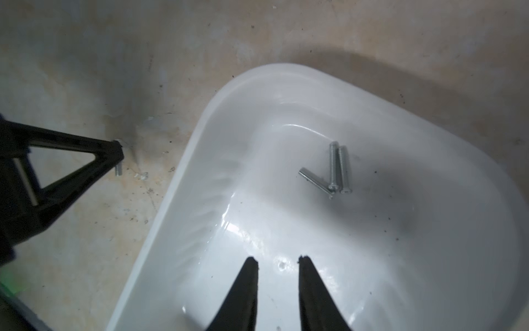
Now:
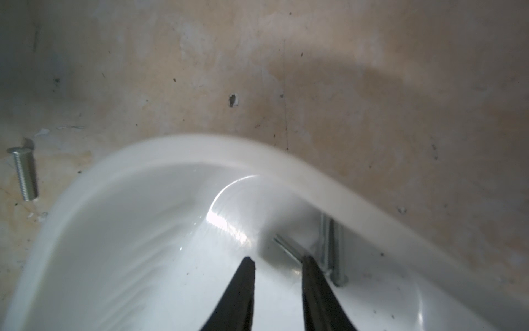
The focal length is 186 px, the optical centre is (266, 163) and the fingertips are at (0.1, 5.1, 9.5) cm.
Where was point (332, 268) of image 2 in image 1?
[339, 185]
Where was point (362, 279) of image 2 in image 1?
[363, 192]
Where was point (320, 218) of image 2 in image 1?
[330, 151]
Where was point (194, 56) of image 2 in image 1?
[245, 61]
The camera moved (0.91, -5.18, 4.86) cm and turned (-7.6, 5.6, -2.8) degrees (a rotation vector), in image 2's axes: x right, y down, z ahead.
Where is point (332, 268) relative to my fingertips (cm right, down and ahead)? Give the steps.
Match in image 1: (339, 185)
Lens distortion: small
With the camera's turn undone = (339, 185) rotated by (7.6, -5.6, 2.8) degrees = (318, 163)
Shift in y = 163 − 268 = -105 px
Pixels from centre = 163 − 163 = 0 px
Depth = (focal length × move down − pixels from centre × move ahead) / shift = (186 × (-5.18) − 0 × 4.86) / (-105) = (-963.48 − 0) / (-105) = -963.48 / (-105) = 9.2 cm
Right of the camera ≈ 3.2 cm
Down from the camera ≈ 4.9 cm
From the fingertips = (right, down, depth) − fingertips = (3.2, 4.9, 9.2) − (0.1, 5.1, 9.5) = (3.1, -0.2, -0.3) cm
Between the fingers? maybe
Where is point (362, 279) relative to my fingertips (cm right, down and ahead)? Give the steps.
Match in image 1: (363, 192)
Lens distortion: small
With the camera's turn undone = (363, 192) rotated by (7.6, -5.6, 2.8) degrees = (339, 170)
Shift in y = 170 − 279 = -109 px
Pixels from centre = 170 − 163 = 7 px
Depth = (focal length × move down − pixels from centre × move ahead) / shift = (186 × (-5.18) − 7 × 4.86) / (-109) = (-963.48 − 34.02) / (-109) = -997.5 / (-109) = 9.2 cm
Right of the camera ≈ 4.7 cm
Down from the camera ≈ 5.4 cm
From the fingertips = (right, down, depth) − fingertips = (4.7, 5.4, 9.2) − (0.1, 5.1, 9.5) = (4.6, 0.3, -0.3) cm
Between the fingers? maybe
